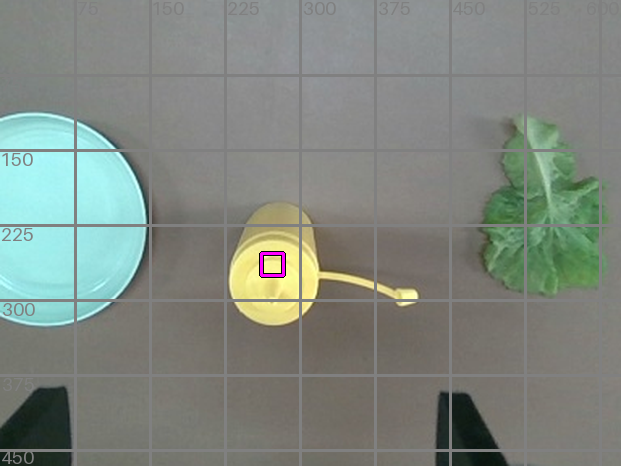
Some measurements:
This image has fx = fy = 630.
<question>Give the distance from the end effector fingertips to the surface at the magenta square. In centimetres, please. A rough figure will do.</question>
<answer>26 centimeters, roughly.</answer>
